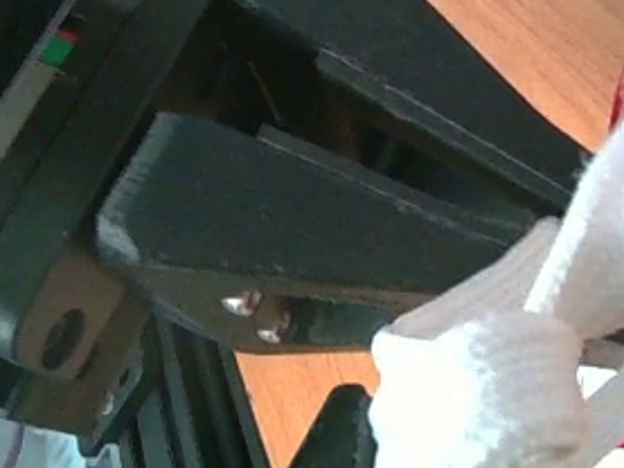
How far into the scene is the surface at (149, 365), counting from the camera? Approximately 0.419 m.
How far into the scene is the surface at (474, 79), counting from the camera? Approximately 0.117 m.
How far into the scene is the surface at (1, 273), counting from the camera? Approximately 0.108 m.
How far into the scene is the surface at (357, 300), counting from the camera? Approximately 0.115 m.
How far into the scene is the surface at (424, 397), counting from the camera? Approximately 0.073 m.
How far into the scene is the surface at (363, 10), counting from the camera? Approximately 0.117 m.
